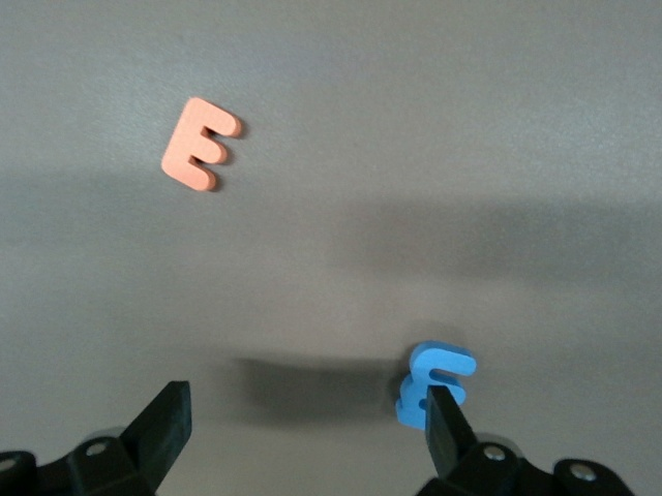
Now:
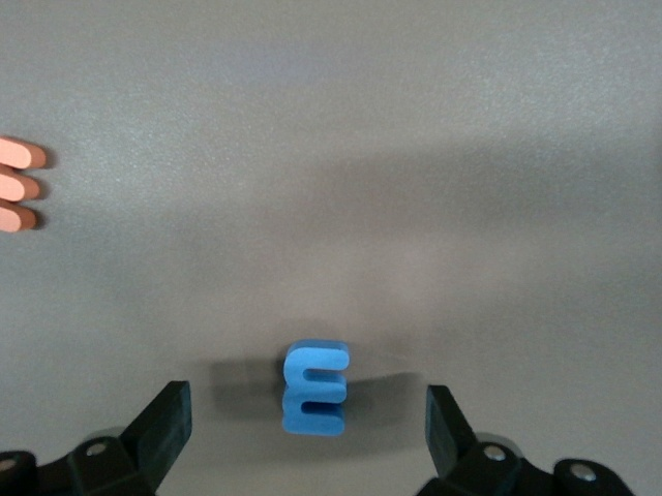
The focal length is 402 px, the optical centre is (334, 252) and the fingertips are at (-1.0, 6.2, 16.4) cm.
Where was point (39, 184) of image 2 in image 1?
[228, 151]
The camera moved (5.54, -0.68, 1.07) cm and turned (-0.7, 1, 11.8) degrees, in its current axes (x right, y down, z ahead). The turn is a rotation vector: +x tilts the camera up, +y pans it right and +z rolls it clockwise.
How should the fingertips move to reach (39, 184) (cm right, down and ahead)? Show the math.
In image 1: (228, 151)
Lens distortion: small
Without the rotation = (228, 151) rotated by (0.7, -1, -11.8) degrees = (201, 170)
Parallax in x = 201 − 39 = 162 px
Pixels from centre = 201 − 334 = -133 px
Depth = (focal length × move right − pixels from centre × move ahead) ÷ parallax = (402 × 5.54 − (-133) × 1.07) ÷ 162 = (2227.08 − (-142.31)) ÷ 162 = 2369.39 ÷ 162 = 14.6 cm
Right of the camera = (x − centre x) × depth ÷ focal length = (39 − 334) × 14.6 ÷ 402 = -10.7 cm
Down from the camera = (y − centre y) × depth ÷ focal length = (184 − 252) × 14.6 ÷ 402 = -2.5 cm
Offset = (right, down, depth) − fingertips = (-10.7, -2.5, 14.6) − (-1.0, 6.2, 16.4) = (-9.7, -8.7, -1.8) cm
Between the fingers? no
